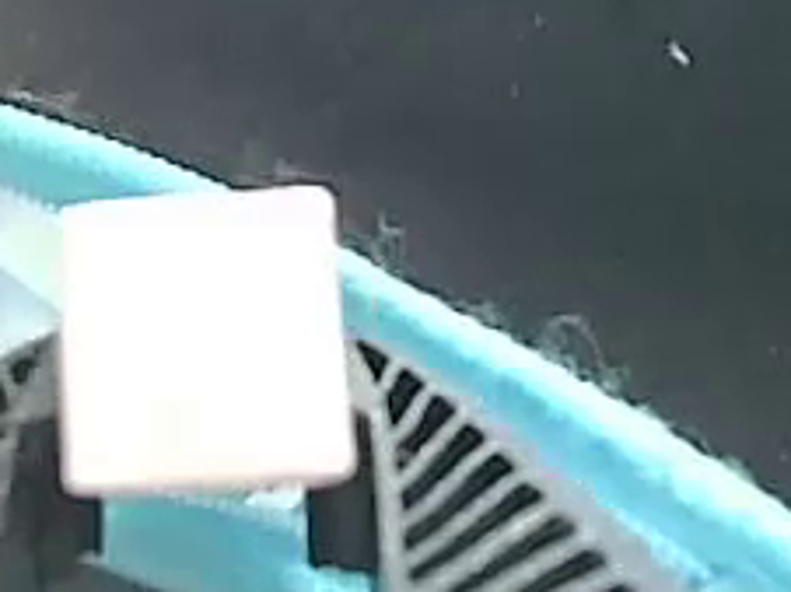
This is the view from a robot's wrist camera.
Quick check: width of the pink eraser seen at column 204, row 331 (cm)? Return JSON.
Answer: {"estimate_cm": 2.1}
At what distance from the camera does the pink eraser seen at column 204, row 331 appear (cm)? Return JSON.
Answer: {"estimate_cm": 11.6}
